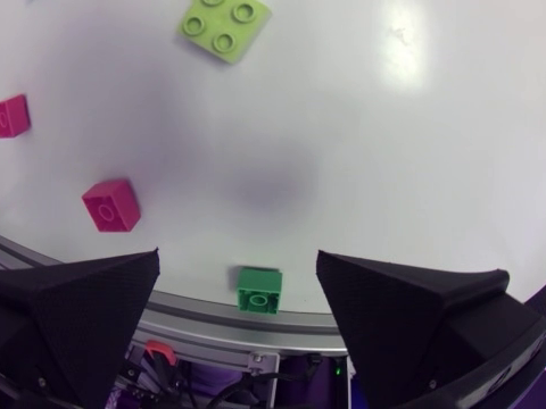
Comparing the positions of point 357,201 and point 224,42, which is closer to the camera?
point 224,42

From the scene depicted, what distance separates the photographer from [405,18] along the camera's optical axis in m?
0.10

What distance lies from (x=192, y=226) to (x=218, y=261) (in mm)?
38

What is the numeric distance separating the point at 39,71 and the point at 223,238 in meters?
0.20

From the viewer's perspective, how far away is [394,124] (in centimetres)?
13.0

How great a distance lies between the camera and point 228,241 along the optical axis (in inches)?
7.25

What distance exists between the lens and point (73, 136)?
142mm

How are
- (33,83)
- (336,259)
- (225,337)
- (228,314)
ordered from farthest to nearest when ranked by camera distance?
(228,314) > (225,337) > (33,83) > (336,259)

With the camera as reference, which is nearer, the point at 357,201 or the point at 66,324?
the point at 66,324

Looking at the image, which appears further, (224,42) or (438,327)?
(224,42)

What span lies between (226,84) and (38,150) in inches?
7.01

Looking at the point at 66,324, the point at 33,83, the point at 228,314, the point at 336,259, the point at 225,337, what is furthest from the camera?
the point at 228,314

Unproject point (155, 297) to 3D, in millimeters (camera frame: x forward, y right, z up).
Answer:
(224, -113, -93)

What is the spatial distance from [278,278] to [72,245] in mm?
215

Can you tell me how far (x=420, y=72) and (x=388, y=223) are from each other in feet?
0.33

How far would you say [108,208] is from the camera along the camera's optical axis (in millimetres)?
149

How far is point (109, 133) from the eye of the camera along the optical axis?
0.14m

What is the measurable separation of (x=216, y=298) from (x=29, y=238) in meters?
0.26

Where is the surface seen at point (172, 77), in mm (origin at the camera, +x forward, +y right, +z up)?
(122, -54, 70)

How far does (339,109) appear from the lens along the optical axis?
12.8cm

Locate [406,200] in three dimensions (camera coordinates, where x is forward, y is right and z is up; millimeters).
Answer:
(156, 89, 2)

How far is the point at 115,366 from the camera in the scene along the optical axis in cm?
5.9

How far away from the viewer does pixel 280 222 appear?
0.17 metres
